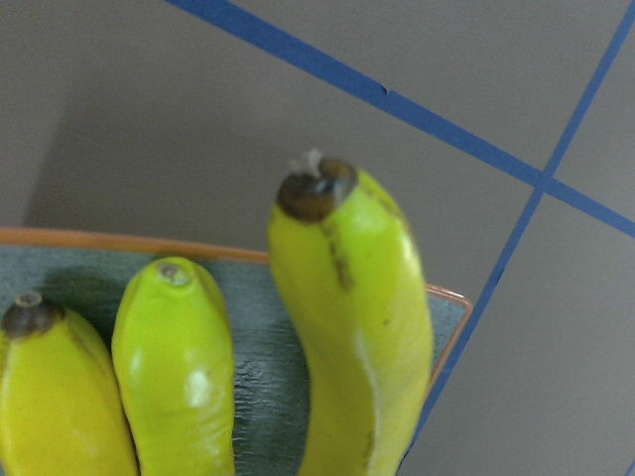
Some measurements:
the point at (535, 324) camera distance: 34 cm
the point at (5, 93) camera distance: 15 cm
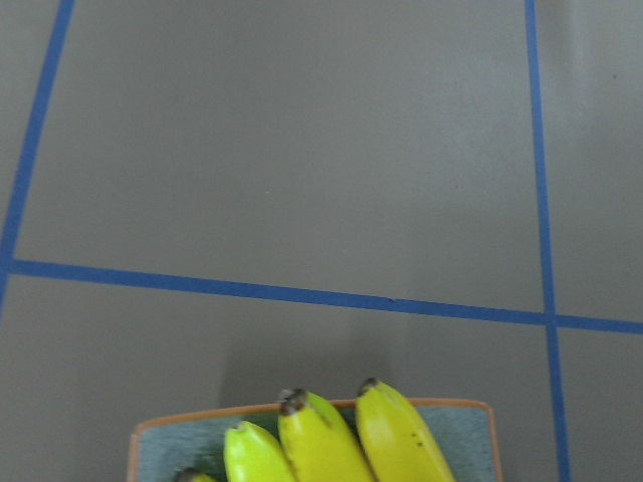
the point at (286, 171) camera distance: 37 cm
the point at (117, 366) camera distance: 31 cm
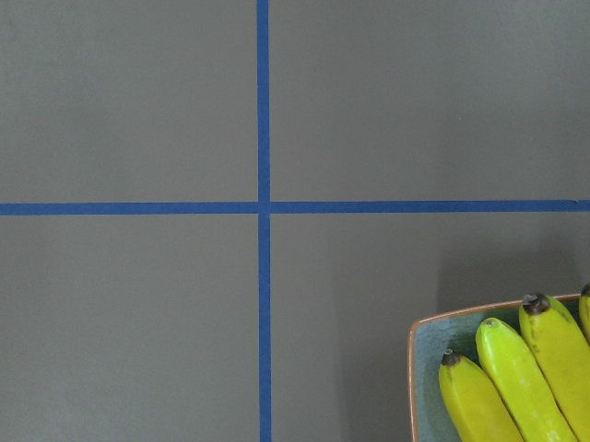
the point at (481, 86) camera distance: 37 cm
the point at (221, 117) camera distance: 37 cm
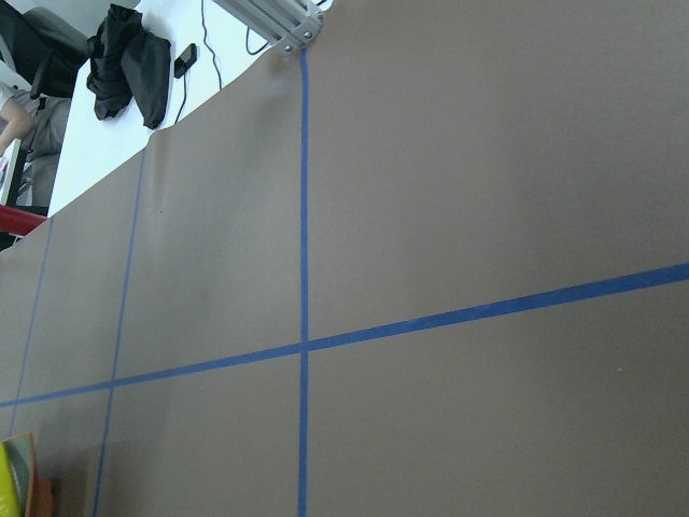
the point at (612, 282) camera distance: 32 cm
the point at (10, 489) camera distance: 70 cm
